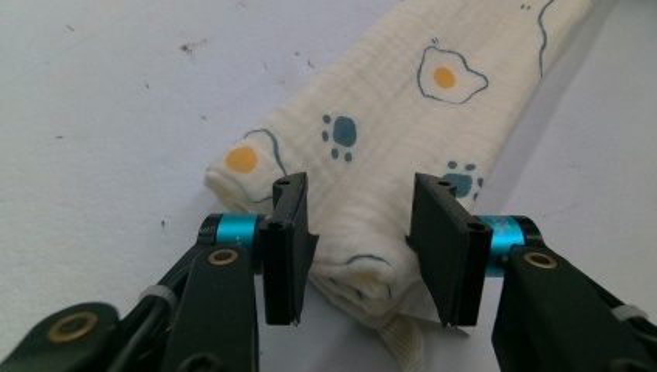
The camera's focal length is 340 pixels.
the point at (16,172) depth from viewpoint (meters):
0.125
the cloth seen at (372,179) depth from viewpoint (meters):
0.112
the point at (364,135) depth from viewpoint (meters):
0.123
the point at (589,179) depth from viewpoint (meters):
0.139
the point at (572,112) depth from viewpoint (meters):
0.156
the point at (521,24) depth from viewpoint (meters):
0.177
